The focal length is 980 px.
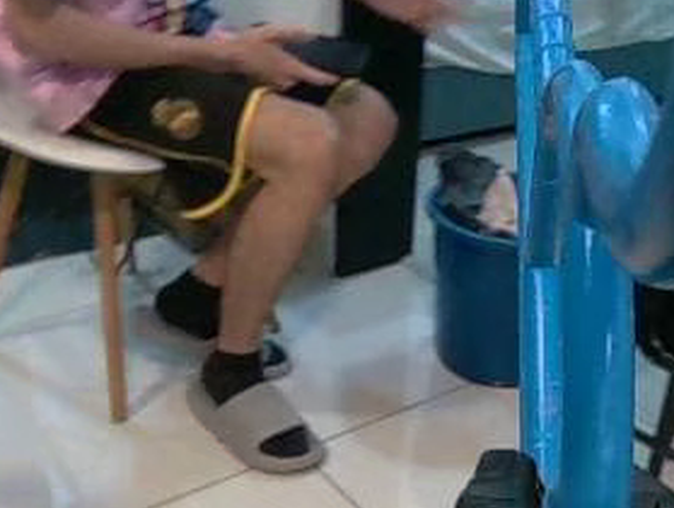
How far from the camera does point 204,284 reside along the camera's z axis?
1.367 meters

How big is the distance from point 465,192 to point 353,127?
251 millimetres

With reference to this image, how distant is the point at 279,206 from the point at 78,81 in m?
0.274

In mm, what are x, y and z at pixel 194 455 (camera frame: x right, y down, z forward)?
(-179, 256, 1255)

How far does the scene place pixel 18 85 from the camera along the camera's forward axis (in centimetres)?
128.5

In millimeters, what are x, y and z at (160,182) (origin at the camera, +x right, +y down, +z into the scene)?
(-212, -84, 1249)

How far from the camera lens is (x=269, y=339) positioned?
1.442 metres

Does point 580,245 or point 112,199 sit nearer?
point 580,245

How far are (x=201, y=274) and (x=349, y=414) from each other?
27.4 cm

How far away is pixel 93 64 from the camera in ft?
3.933

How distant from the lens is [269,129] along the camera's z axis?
1183 millimetres

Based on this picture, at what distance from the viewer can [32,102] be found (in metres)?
1.274

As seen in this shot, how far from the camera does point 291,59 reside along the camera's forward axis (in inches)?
48.65

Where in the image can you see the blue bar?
(566, 400)

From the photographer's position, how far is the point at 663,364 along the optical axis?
38.55 inches

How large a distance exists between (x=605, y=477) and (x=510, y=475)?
1.9cm
